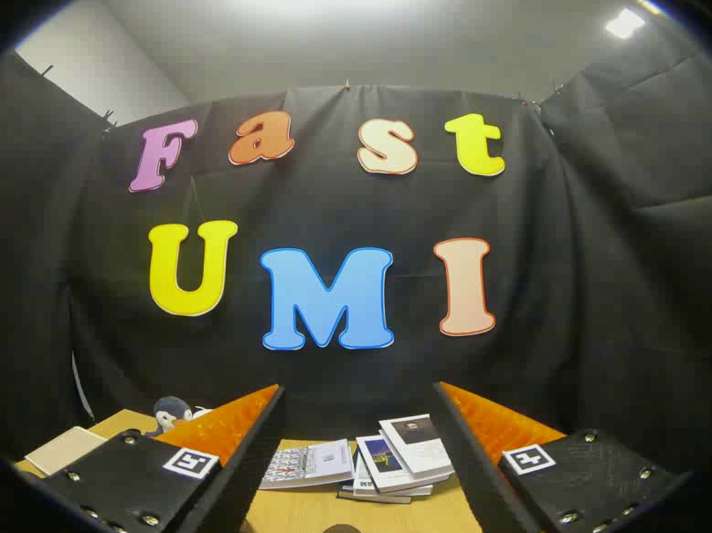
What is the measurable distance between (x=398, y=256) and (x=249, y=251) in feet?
1.371

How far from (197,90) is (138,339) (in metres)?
2.553

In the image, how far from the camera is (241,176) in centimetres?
86.5

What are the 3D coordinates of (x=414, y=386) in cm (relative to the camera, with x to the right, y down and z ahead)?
(15.7, 37.1, 73.8)

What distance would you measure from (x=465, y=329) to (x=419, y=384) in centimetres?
21.4

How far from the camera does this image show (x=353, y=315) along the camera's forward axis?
769mm

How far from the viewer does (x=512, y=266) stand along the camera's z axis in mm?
779

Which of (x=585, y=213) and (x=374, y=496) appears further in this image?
(x=585, y=213)

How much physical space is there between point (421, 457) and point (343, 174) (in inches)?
33.44

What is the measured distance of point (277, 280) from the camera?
2.593 ft

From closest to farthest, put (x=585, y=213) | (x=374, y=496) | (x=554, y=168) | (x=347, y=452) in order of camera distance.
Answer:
(x=374, y=496)
(x=347, y=452)
(x=585, y=213)
(x=554, y=168)

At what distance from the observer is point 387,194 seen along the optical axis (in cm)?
83.3

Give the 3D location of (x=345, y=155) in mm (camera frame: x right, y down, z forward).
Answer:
(-32, -391, 864)

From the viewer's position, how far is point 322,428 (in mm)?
722

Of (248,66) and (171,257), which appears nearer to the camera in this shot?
(171,257)

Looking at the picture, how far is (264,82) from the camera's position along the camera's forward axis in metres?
1.936

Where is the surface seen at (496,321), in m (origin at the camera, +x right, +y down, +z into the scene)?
(0.393, 0.176, 0.761)

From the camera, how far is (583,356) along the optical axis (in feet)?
2.088

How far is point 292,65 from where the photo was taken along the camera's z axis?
1815 millimetres

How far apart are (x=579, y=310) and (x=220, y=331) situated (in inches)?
40.84

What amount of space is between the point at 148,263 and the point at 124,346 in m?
0.349

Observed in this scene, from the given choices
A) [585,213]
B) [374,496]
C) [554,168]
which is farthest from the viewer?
[554,168]
